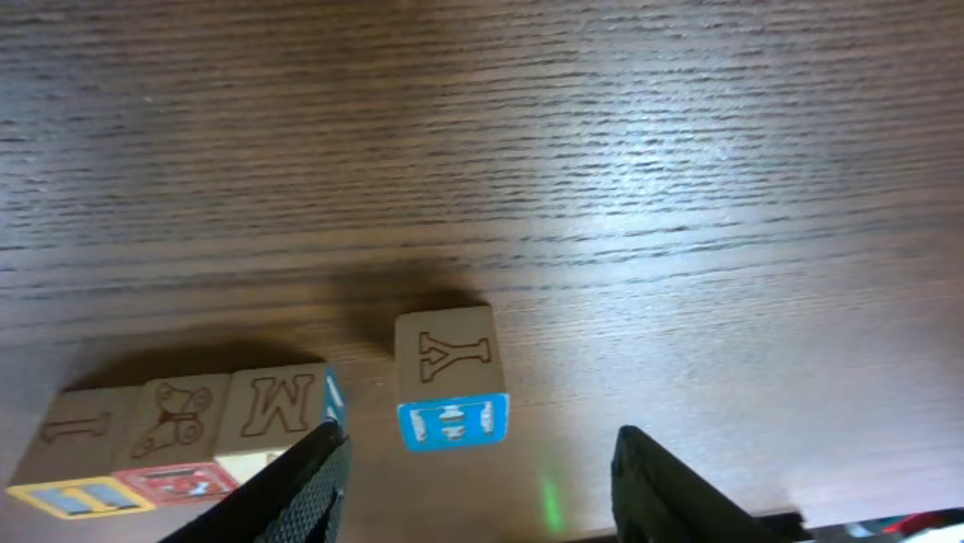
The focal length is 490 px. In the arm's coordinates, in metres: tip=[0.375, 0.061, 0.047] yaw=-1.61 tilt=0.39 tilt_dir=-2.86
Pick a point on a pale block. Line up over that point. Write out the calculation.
Pale block: pixel (454, 398)
Spot straight below the gripper: (451, 251)
Offset right in the image: about -0.003 m
Offset up in the image: about -0.020 m
Image right, in the arm's axes = (cos(yaw), sin(yaw)) = (cos(-1.61), sin(-1.61)) = (-0.039, -0.999)
Image up, in the arm's axes = (-sin(yaw), cos(yaw)) = (0.999, -0.039)
Move = offset right * image right + offset up * image up = -0.003 * (-0.039, -0.999) + (-0.020) * (0.999, -0.039) = (-0.020, 0.004) m
Target = tip + move = (0.375, 0.061) + (-0.020, 0.004) = (0.355, 0.065) m
Length of the move = sqrt((-0.020)^2 + 0.004^2) = 0.02040 m
Lined up to begin with (within 0.02 m)? 0.02040 >= 0.02, so no
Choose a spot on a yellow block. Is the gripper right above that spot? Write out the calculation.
Yellow block: pixel (82, 498)
Spot straight below the gripper: (451, 251)
Offset right in the image: about -0.119 m
Offset up in the image: about -0.062 m
Image right, in the arm's axes = (cos(yaw), sin(yaw)) = (cos(-1.61), sin(-1.61)) = (-0.039, -0.999)
Image up, in the arm's axes = (-sin(yaw), cos(yaw)) = (0.999, -0.039)
Move = offset right * image right + offset up * image up = -0.119 * (-0.039, -0.999) + (-0.062) * (0.999, -0.039) = (-0.057, 0.121) m
Target = tip + move = (0.375, 0.061) + (-0.057, 0.121) = (0.318, 0.182) m
Length of the move = sqrt((-0.057)^2 + 0.121^2) = 0.134 m
Lined up (within 0.02 m)? 0.134 >= 0.02, so no
